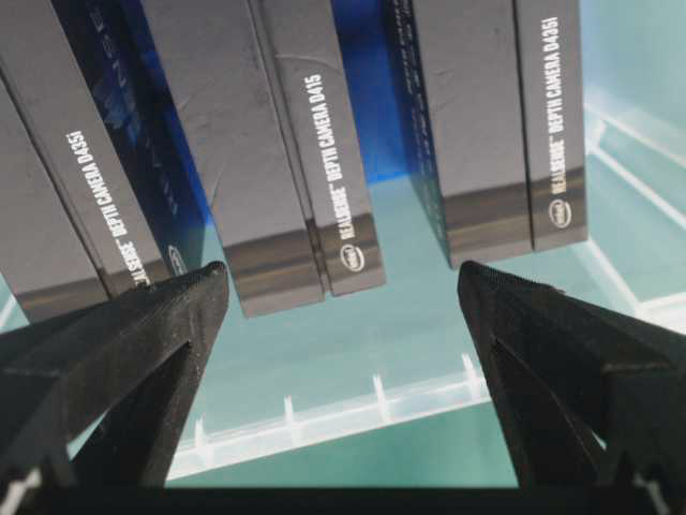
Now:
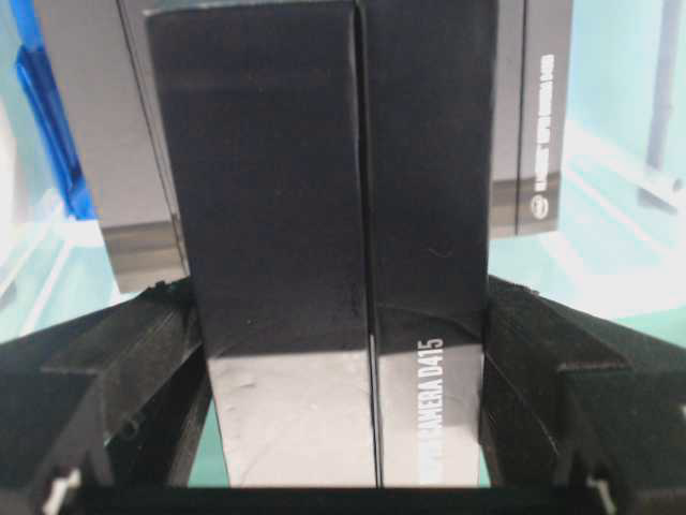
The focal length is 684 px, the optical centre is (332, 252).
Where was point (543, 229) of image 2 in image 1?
[569, 240]
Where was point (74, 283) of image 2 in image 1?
hidden
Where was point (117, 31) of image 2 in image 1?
out of view
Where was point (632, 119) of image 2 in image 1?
[679, 83]
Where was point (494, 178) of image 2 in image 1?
[497, 184]
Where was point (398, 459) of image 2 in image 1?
out of view
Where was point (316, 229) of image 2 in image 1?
out of view
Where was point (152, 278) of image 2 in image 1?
hidden
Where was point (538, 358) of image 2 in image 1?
on the gripper
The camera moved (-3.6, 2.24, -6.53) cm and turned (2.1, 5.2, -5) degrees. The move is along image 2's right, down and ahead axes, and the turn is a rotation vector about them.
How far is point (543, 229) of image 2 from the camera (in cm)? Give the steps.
In image 1: (569, 240)
Lens distortion: small
Without the rotation = (569, 240) rotated by (-2.1, -5.2, 5) degrees = (501, 283)
Shift in y = 283 − 229 = 54 px
Pixels from centre = 283 − 252 = 31 px
Depth = (focal length × move down − pixels from centre × move ahead) / shift = (684 × 2.24 − 31 × (-6.53)) / 54 = (1532.16 − (-202.43)) / 54 = 1734.59 / 54 = 32.1 cm
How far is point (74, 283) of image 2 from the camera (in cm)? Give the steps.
In image 1: hidden, so can't triangulate
Depth ≈ 37.1 cm
